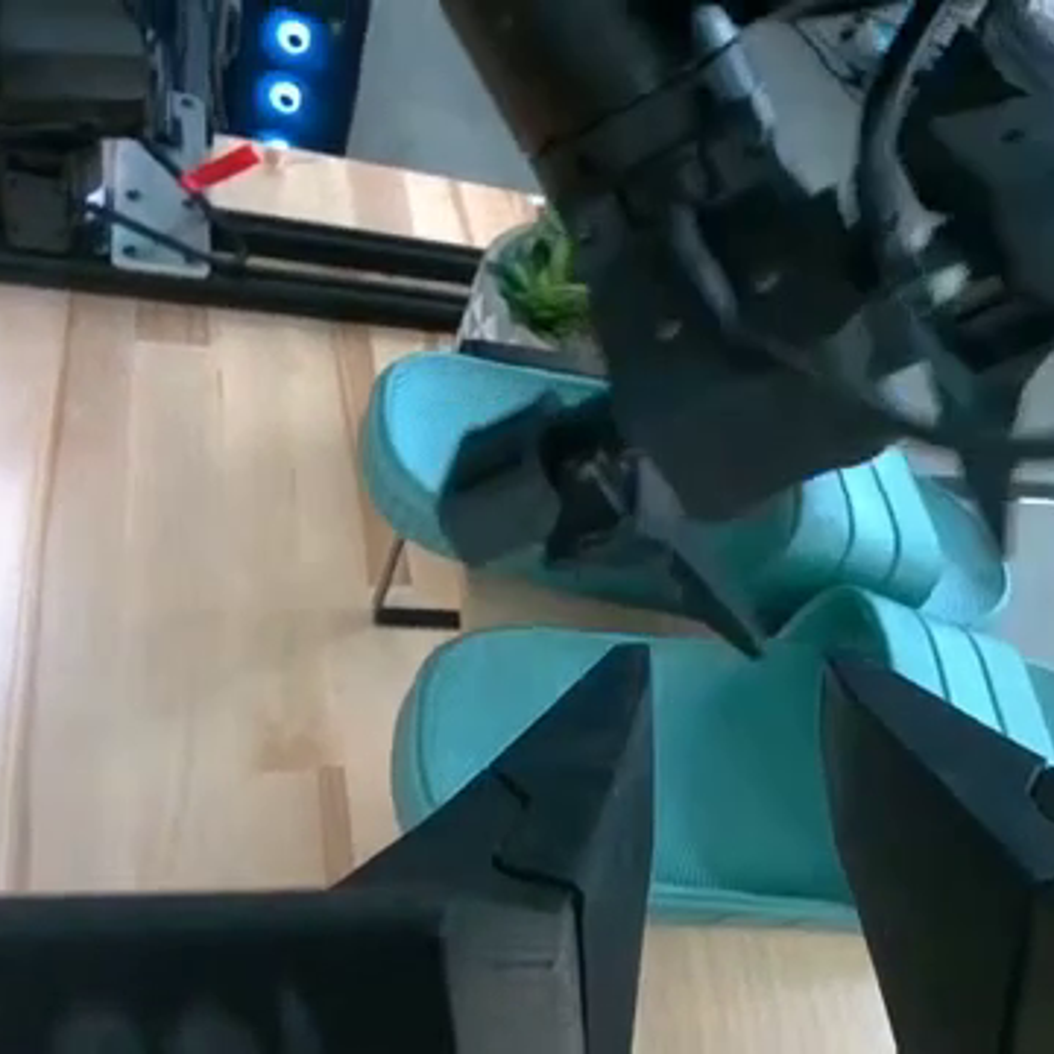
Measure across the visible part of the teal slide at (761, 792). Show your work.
Actual size ≈ 8.2 cm
Edges: (745, 659), (777, 924)
Size in the image = sqrt((777 - 745)^2 + (924 - 659)^2) = 267 px
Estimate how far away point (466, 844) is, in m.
0.062
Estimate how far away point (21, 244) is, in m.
0.501
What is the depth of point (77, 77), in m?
0.428
